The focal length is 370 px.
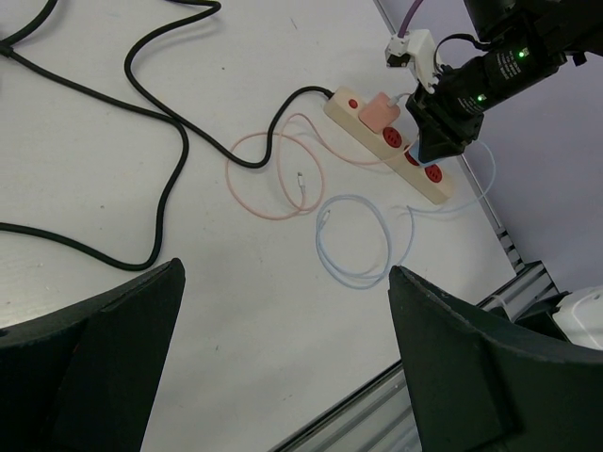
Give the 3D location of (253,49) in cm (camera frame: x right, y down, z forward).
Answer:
(-6.7, -26.1, 53.4)

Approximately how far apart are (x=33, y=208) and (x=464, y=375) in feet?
1.23

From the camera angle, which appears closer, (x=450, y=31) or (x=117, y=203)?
(x=117, y=203)

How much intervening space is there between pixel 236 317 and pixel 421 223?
1.109 ft

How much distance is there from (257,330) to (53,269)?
19.9 cm

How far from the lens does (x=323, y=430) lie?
38.7 centimetres

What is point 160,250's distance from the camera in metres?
0.37

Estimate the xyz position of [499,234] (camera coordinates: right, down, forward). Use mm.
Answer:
(384, 11, 705)

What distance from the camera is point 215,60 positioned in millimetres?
491

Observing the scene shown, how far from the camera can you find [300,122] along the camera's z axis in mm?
527

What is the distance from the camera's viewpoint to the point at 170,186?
0.39m

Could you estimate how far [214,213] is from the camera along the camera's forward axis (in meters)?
0.41

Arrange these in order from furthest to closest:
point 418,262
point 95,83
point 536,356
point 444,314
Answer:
point 418,262, point 95,83, point 444,314, point 536,356

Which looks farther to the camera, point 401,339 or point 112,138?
point 112,138

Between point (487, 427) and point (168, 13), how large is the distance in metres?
0.56

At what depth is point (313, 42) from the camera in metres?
0.61

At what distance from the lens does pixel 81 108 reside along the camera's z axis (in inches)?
15.02
